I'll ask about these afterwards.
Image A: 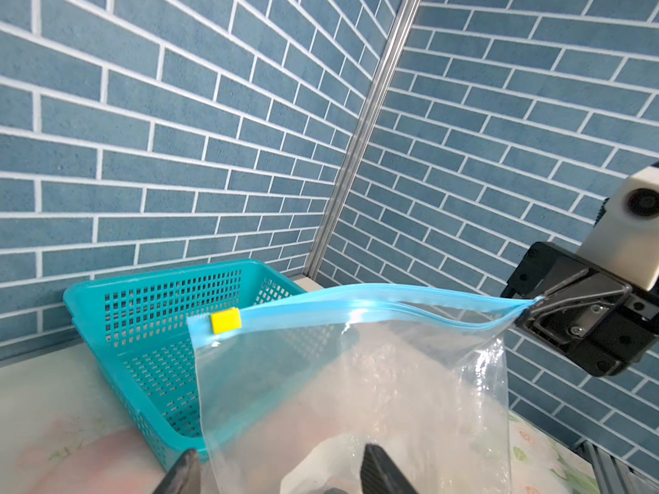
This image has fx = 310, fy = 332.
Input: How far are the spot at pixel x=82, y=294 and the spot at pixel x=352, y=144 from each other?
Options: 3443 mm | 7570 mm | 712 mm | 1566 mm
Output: 712 mm
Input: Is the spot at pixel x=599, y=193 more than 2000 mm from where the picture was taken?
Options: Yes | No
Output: No
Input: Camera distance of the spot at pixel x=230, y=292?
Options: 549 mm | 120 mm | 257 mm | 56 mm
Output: 549 mm
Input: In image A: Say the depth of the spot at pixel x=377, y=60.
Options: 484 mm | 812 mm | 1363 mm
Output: 812 mm
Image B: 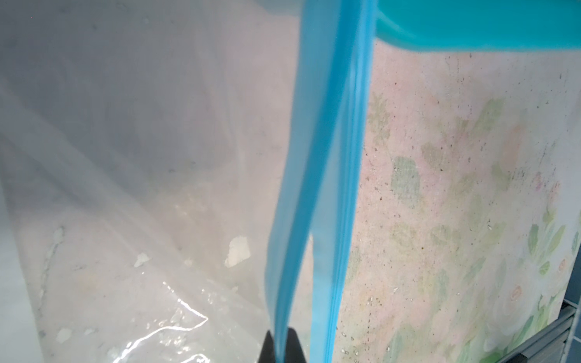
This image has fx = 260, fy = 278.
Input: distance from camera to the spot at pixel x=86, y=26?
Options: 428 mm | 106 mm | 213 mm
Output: 106 mm
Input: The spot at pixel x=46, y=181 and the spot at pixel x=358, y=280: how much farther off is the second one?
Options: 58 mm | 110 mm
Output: 110 mm
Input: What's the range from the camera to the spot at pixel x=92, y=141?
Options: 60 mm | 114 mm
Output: 114 mm
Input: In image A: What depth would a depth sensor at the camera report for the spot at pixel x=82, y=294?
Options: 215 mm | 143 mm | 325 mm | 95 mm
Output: 325 mm
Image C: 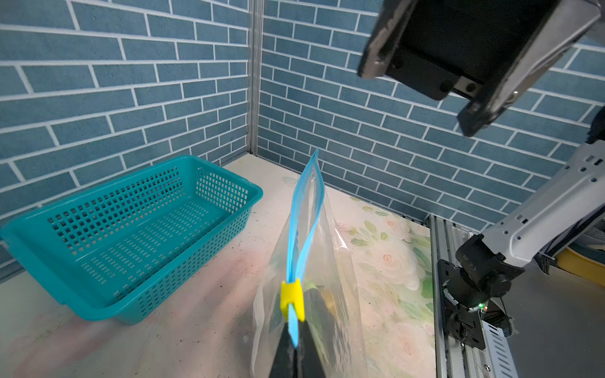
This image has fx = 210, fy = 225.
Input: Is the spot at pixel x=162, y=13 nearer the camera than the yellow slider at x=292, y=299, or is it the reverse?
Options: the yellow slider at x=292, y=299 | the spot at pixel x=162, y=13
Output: the yellow slider at x=292, y=299
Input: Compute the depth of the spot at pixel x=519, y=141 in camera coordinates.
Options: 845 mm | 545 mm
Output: 545 mm
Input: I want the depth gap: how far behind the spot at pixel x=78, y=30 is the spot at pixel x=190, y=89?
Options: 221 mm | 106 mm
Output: 221 mm
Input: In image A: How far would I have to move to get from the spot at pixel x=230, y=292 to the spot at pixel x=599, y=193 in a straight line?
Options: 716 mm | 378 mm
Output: 716 mm
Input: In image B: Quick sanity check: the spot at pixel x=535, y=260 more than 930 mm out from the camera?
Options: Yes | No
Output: No
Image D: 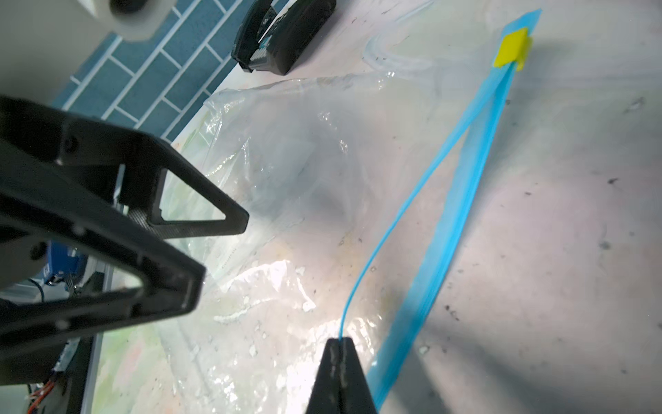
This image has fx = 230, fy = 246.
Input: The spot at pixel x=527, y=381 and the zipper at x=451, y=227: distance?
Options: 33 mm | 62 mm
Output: 62 mm
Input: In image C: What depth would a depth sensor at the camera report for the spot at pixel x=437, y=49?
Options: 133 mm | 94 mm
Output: 133 mm
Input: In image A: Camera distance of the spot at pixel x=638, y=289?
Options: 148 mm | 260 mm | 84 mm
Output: 260 mm
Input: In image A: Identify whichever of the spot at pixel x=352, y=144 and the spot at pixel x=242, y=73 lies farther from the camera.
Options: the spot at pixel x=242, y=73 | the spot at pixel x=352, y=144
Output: the spot at pixel x=352, y=144
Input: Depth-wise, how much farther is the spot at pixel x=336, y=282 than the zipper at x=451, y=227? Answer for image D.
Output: 22 mm
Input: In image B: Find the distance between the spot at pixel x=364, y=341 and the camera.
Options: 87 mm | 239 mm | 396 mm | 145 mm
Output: 239 mm
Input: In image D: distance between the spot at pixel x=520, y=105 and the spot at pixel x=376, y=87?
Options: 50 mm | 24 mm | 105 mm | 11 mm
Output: 105 mm
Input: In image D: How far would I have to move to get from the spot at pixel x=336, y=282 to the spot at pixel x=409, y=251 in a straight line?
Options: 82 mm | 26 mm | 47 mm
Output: 47 mm
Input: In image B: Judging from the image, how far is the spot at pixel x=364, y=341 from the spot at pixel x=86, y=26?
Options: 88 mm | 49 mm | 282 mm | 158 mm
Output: 282 mm
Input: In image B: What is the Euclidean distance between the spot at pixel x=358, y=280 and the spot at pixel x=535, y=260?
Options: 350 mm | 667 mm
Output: 350 mm
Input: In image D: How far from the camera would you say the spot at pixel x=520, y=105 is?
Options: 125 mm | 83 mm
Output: 125 mm
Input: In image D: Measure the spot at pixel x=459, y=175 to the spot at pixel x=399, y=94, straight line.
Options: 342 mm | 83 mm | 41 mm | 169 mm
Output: 83 mm
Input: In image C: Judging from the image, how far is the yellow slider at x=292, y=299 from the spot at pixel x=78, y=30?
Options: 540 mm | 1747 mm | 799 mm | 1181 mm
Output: 540 mm
